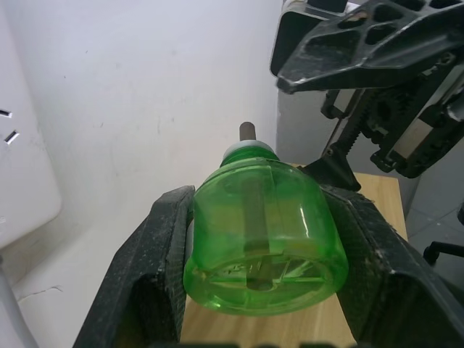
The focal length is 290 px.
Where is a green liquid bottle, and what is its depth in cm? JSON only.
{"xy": [268, 257], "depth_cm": 6.5}
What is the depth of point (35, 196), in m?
0.176
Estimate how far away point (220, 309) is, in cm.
7.8
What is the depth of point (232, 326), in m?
0.298
